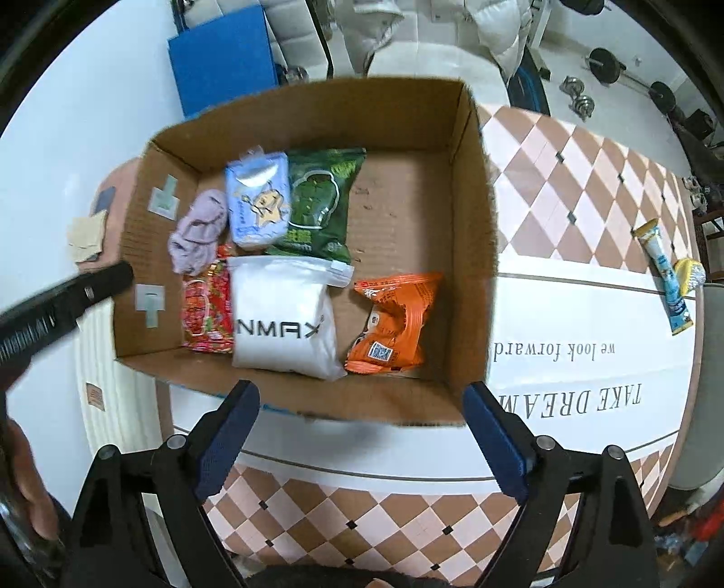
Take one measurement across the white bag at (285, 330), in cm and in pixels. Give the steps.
True span ~ 10.3 cm
Edges: (283, 372), (290, 256)
Apparent span = sqrt((290 - 283)**2 + (372 - 256)**2) = 116 px
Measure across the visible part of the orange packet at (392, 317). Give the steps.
True span ~ 8.5 cm
Edges: (386, 373), (398, 275)
Apparent span = sqrt((398 - 386)**2 + (373 - 275)**2) = 99 px
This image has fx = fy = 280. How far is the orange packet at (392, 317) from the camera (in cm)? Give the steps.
Distance from the camera = focal length * true span / apparent span = 280 * 8.5 / 99 = 24.0 cm
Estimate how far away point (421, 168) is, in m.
0.260
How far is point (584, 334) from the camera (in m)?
0.235
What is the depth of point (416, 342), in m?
0.214
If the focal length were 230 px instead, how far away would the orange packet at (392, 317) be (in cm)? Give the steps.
Distance from the camera = focal length * true span / apparent span = 230 * 8.5 / 99 = 19.7 cm
